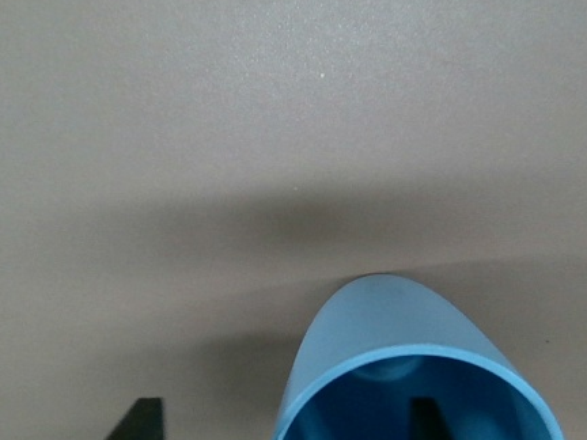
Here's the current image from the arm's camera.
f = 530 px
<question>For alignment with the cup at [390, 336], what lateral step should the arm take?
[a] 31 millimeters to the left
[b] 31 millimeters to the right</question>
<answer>[b]</answer>
